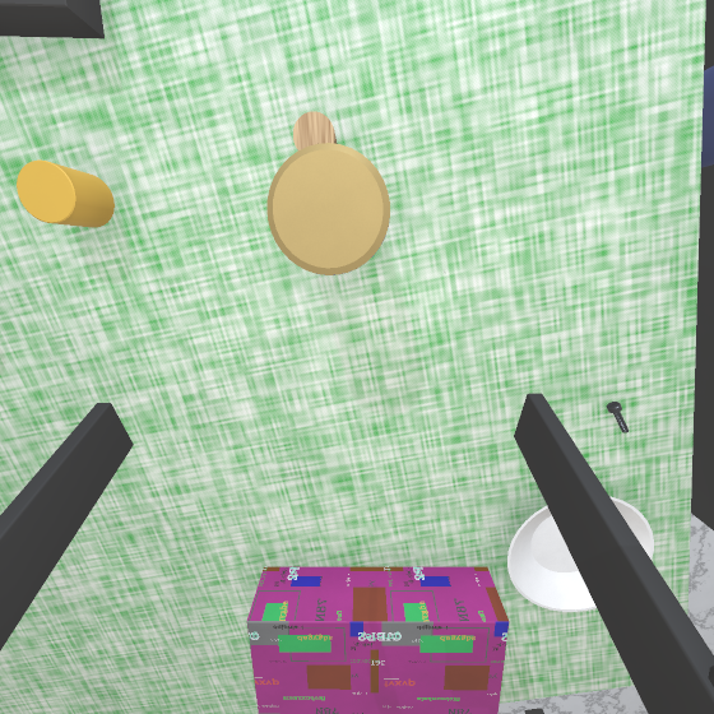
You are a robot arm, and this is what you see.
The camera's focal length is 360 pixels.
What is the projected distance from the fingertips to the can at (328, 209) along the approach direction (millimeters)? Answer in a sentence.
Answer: Ignoring sideways offset, the can at (328, 209) is ahead of the fingertips along the gripper's axis by 133 mm.
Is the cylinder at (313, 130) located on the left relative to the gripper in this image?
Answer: Yes.
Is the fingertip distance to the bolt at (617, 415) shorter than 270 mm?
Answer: No.
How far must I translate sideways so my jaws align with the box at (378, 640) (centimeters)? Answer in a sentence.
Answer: Lining my fingers up with the box at (378, 640) takes a sideways move of 3.0 cm right.
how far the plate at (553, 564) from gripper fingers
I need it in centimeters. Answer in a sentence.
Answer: The plate at (553, 564) lies roughly 42.6 cm from the fingertips.
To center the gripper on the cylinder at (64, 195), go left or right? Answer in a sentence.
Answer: The side of the gripper that the cylinder at (64, 195) is on is the left.
